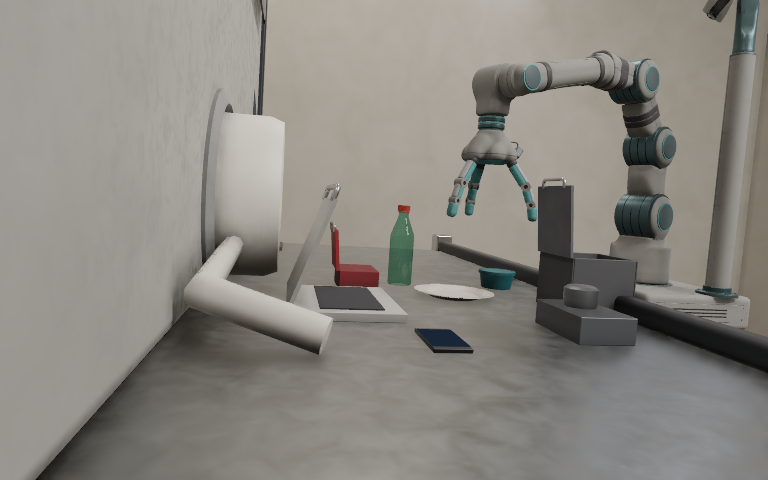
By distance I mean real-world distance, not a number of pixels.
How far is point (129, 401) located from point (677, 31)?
5643mm

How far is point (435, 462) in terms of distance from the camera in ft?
1.561

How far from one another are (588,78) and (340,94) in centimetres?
341.7

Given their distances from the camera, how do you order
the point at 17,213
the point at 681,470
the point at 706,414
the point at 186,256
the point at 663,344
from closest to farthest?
the point at 17,213, the point at 681,470, the point at 706,414, the point at 186,256, the point at 663,344

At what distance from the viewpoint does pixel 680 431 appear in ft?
1.907

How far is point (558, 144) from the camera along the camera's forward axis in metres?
4.794

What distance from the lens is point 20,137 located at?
0.317 m

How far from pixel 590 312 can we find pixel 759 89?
5.445m

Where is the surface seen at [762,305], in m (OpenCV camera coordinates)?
(3.509, 0.607, 4.972)

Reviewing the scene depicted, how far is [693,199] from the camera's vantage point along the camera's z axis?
16.650ft

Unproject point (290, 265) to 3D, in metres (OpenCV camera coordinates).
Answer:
(-0.304, 0.083, 1.743)

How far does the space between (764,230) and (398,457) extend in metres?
5.733

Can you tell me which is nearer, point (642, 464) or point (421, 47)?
point (642, 464)

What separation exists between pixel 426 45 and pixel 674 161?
257.0 cm

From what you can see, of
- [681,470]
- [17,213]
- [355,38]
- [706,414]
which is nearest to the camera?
[17,213]

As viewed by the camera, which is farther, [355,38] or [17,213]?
[355,38]

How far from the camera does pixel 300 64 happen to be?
4.352 m

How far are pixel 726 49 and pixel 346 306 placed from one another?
17.995 ft

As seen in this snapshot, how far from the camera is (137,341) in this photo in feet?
1.960

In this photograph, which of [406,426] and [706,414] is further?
[706,414]

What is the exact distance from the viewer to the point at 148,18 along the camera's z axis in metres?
0.575

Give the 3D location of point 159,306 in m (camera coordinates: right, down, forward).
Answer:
(-0.291, 0.086, 0.695)

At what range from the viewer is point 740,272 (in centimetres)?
523.0
